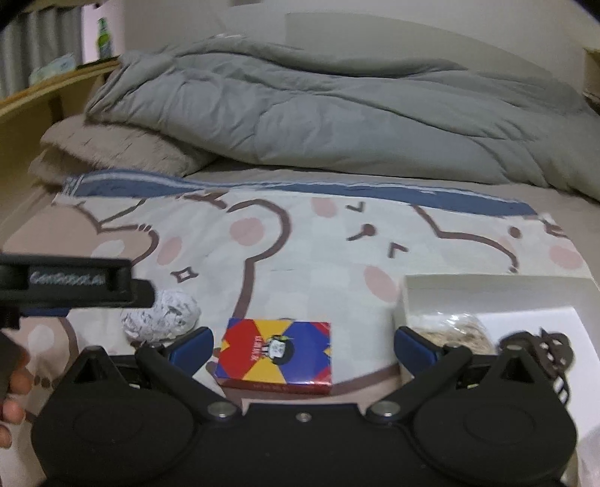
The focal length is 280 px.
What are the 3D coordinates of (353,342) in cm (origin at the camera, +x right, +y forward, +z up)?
(4.2, 23.6, -7.2)

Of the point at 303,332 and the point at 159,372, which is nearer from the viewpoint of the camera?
the point at 159,372

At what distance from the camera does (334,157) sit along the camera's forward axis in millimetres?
507

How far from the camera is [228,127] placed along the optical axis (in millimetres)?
485

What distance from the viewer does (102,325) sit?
9.50 inches

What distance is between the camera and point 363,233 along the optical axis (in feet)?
1.092

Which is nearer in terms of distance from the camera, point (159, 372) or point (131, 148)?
point (159, 372)

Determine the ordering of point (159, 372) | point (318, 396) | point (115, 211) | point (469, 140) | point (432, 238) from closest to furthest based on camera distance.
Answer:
1. point (159, 372)
2. point (318, 396)
3. point (432, 238)
4. point (115, 211)
5. point (469, 140)

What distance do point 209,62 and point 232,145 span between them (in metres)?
0.311

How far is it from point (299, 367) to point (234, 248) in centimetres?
17.3

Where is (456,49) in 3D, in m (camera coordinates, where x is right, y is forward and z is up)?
(0.564, 0.705, 0.789)

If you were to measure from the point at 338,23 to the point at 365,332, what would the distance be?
1.032 m

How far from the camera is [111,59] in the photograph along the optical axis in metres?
0.612

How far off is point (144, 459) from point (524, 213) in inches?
22.48

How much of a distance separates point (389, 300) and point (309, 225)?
0.135 metres

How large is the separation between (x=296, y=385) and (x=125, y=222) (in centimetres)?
36.7

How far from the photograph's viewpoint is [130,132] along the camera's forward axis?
45.2 cm

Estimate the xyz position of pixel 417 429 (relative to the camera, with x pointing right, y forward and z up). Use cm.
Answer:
(2.3, 4.7, -3.5)

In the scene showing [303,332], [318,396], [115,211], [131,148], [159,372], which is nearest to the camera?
[159,372]

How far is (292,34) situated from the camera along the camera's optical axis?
2.531 ft

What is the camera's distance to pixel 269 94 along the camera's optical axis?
53.6 centimetres

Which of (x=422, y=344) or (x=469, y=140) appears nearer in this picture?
(x=422, y=344)

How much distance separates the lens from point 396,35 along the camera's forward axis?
2.362 ft
